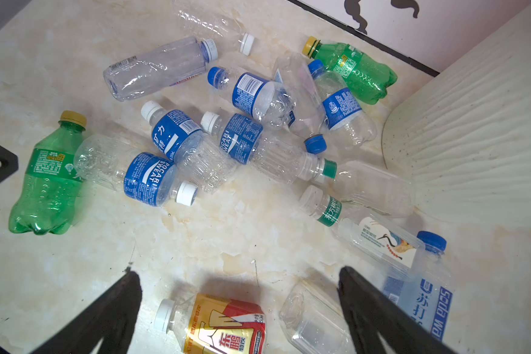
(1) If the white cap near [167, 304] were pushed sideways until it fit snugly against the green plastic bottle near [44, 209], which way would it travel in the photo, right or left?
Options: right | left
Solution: left
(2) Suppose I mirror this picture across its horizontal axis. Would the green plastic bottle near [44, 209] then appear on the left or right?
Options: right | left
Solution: left
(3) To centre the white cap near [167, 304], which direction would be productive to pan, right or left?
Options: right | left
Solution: left
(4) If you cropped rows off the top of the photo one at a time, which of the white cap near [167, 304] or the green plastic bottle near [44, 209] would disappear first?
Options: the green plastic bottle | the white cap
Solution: the green plastic bottle
